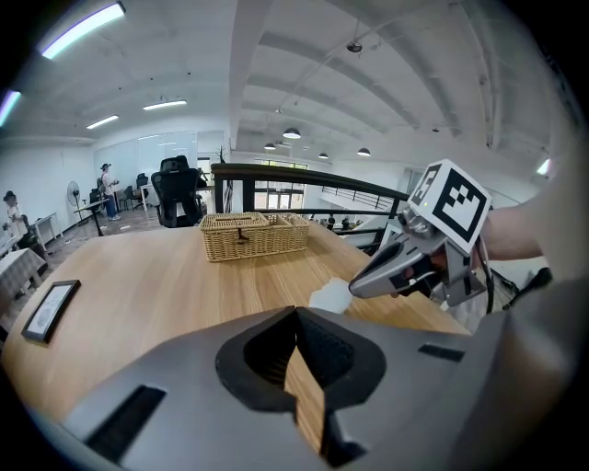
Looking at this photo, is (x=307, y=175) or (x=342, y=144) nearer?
(x=307, y=175)

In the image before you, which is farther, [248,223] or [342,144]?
[342,144]

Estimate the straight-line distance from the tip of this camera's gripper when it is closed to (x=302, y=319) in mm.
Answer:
18

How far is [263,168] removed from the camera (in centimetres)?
64.5

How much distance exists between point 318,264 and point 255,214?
25.0 centimetres

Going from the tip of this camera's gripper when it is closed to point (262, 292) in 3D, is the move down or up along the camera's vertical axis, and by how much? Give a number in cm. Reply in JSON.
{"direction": "down", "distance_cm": 6.2}

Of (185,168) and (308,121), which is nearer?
(185,168)

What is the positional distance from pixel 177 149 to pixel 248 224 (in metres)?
5.354

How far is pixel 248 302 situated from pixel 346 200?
6490 millimetres

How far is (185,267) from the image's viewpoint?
0.303 m

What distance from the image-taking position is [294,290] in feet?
0.962

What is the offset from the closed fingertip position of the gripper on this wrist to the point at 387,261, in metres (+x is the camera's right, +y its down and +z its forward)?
(0.113, -0.023, 0.046)

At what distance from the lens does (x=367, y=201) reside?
17.925 feet

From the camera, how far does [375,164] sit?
16.221 feet

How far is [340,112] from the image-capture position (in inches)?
139.88

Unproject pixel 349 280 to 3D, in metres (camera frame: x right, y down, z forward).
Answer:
(0.148, 0.112, 0.342)

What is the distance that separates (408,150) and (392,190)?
5185 millimetres

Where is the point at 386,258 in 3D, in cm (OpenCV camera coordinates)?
(13.4, 2.9, 17.8)

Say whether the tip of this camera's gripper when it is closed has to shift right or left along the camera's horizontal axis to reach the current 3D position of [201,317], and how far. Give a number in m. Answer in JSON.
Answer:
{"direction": "left", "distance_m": 0.169}

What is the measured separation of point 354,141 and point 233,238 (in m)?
7.075

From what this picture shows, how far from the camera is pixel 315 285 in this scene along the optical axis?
312 mm

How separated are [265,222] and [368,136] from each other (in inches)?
269.84

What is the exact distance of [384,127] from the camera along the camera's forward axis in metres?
3.847

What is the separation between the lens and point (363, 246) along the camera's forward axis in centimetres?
134.3

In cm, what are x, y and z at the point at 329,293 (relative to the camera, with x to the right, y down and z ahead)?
(5.2, 8.1, 18.8)

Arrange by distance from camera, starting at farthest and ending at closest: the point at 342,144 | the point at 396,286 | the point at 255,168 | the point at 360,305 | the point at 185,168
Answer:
the point at 342,144 → the point at 185,168 → the point at 255,168 → the point at 360,305 → the point at 396,286

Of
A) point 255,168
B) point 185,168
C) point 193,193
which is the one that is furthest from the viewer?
point 193,193
